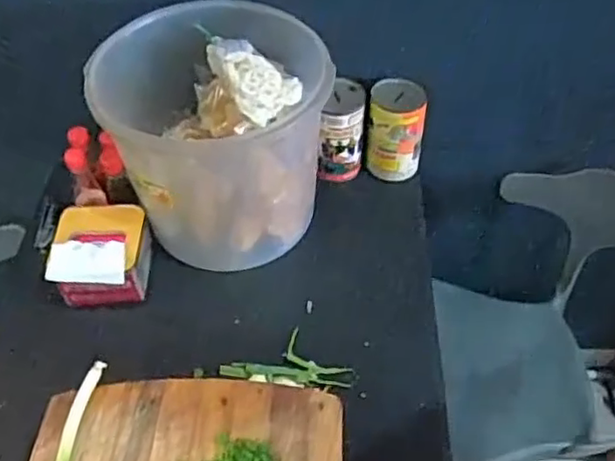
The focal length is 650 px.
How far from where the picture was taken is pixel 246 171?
78.4 centimetres

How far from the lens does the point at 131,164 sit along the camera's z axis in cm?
79.8

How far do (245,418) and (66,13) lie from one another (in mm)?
705

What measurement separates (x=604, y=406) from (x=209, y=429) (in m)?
1.27

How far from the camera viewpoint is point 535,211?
3.752 feet

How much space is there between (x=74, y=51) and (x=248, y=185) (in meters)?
0.47

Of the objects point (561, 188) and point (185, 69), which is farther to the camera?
point (561, 188)

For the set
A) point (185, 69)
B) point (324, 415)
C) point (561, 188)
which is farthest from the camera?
point (561, 188)

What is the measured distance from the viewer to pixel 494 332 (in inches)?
49.87

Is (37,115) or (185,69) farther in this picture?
(37,115)

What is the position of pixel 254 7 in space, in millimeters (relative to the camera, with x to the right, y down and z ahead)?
(-71, -301, 862)

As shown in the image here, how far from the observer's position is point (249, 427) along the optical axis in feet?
2.02

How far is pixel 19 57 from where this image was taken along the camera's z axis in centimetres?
110.0

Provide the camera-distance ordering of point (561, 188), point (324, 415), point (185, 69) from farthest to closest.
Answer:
point (561, 188)
point (185, 69)
point (324, 415)

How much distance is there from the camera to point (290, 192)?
83.5cm

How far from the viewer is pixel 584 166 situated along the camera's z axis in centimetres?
105.3

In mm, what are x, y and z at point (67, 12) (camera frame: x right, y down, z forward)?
(-366, -334, 991)

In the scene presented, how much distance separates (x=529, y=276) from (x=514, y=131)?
0.33 meters

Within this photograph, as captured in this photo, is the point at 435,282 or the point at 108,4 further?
the point at 435,282

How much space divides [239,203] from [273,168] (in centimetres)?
9.6

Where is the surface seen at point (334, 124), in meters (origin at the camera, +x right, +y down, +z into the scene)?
(0.039, -0.156, 0.941)

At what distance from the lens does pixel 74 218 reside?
0.86m

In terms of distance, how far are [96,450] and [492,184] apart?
0.78 metres
